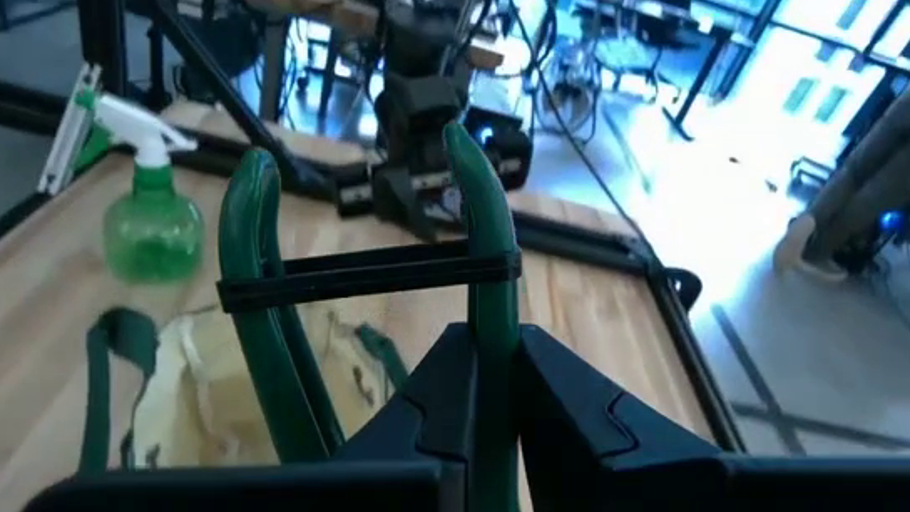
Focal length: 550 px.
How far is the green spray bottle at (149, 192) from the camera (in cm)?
49.8
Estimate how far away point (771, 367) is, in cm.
213.8
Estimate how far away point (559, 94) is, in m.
3.438
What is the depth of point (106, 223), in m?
0.499
